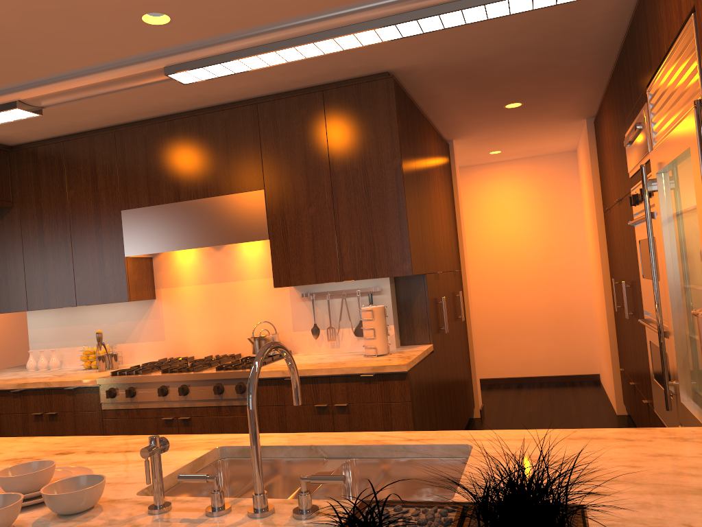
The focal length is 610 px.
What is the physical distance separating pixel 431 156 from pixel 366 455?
3.27 metres

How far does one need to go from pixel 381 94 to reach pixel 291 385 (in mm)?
1769

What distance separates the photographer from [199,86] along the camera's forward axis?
3.58m

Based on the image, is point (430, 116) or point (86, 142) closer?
point (86, 142)

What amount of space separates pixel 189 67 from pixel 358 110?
2.50m

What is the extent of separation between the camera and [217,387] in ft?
11.4

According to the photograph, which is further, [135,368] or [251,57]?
[135,368]

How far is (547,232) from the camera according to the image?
6.96 meters

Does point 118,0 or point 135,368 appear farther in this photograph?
point 135,368

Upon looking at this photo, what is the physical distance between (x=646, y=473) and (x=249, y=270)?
3217 millimetres

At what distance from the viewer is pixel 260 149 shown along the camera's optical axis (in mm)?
3826

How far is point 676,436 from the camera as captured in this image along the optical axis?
4.96 ft

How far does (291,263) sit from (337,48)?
2627 mm

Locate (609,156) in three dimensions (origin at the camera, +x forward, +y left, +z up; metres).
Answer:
(4.45, -1.89, 0.79)

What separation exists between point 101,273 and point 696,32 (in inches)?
146

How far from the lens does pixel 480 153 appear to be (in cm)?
648

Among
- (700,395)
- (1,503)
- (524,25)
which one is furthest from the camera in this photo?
(524,25)

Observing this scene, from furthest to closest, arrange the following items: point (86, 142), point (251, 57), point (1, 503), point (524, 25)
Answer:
point (86, 142), point (524, 25), point (1, 503), point (251, 57)

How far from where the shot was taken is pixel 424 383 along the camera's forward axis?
3546mm

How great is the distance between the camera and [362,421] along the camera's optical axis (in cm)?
327

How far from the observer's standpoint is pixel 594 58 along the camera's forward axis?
3.74 metres

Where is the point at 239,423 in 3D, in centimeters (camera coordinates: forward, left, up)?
(349, 64, -92)

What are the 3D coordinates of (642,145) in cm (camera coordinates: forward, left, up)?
(302, -144, 59)
